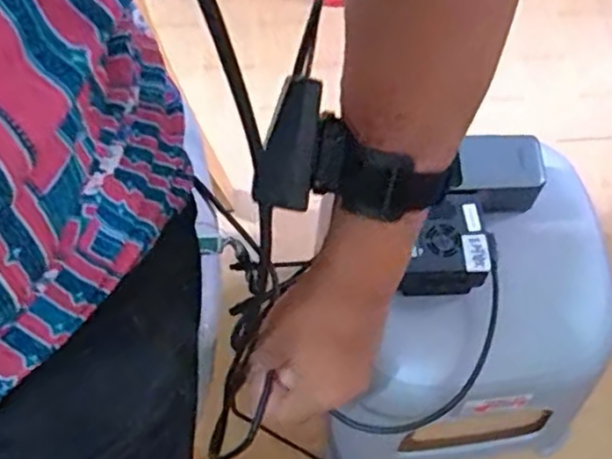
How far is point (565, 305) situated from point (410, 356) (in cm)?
14.6

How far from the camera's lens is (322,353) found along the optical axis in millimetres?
378

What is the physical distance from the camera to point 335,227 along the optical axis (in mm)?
349

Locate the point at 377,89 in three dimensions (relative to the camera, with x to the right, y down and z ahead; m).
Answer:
(0.036, -0.067, 0.322)

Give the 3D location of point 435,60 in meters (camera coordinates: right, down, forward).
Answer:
(0.061, -0.076, 0.301)

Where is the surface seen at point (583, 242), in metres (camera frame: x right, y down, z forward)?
(0.253, 0.012, 0.566)

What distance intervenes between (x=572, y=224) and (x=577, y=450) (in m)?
0.352

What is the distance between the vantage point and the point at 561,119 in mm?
995

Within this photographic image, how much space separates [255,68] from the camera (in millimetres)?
963

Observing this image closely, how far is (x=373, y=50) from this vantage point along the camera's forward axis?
1.040 feet

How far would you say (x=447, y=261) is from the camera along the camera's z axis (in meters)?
0.523

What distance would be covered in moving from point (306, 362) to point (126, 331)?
107 mm

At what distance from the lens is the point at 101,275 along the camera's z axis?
0.325m

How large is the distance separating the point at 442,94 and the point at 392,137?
32 mm

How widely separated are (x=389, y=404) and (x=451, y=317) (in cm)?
9.1

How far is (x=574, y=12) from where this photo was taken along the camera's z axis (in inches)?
43.44

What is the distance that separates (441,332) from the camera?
0.538m

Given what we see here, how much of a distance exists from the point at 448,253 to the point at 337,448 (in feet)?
1.012
